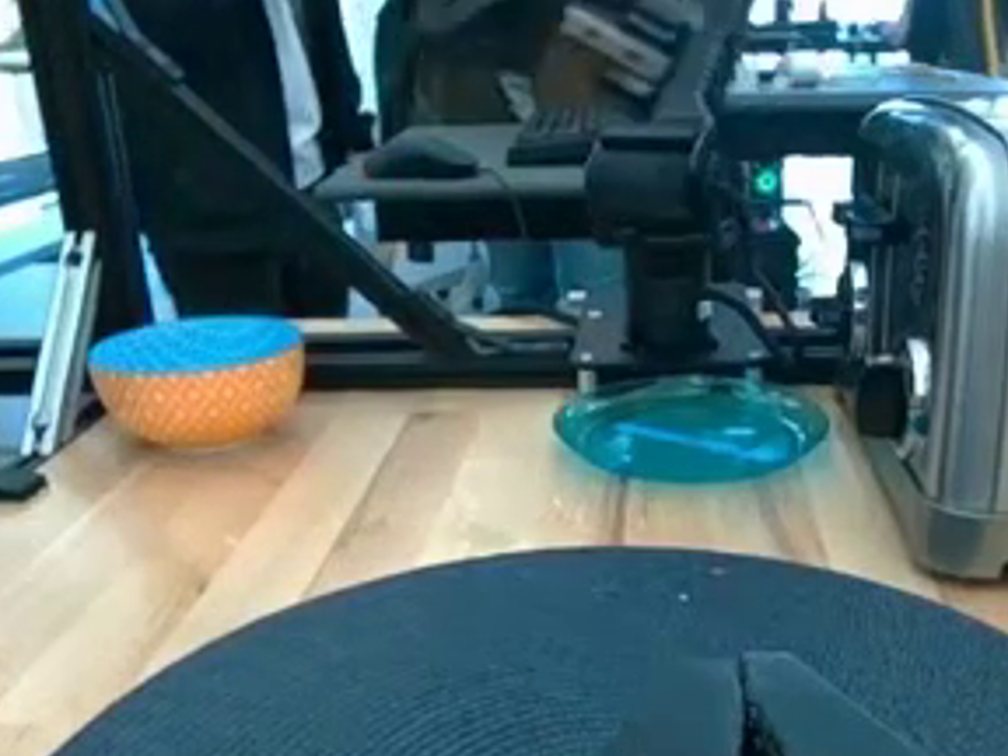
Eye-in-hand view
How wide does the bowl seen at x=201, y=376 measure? roughly 11.3cm
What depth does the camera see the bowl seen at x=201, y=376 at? roughly 62.8cm
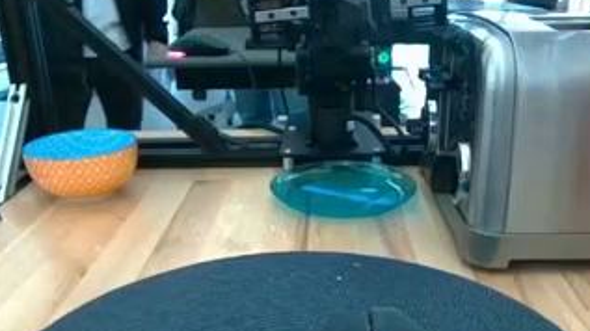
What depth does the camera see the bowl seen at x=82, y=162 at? roughly 62.6cm
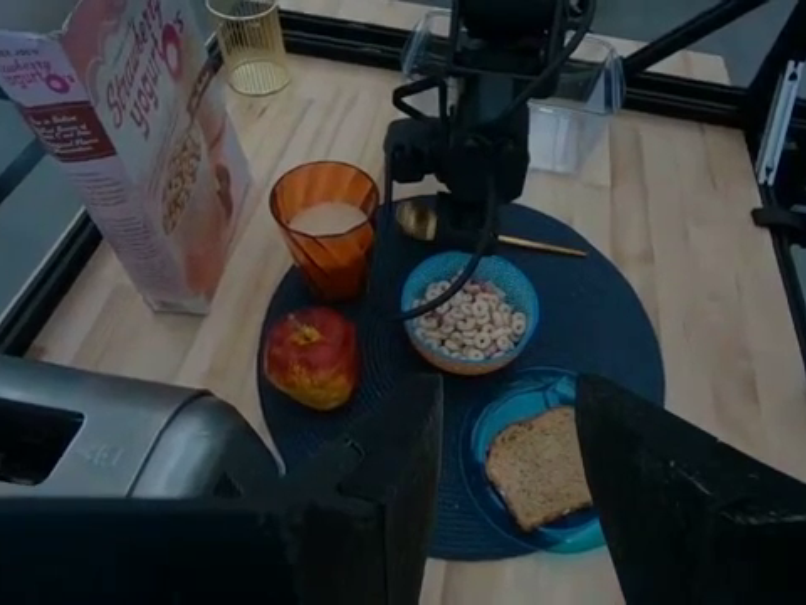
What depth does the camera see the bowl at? roughly 51.3cm
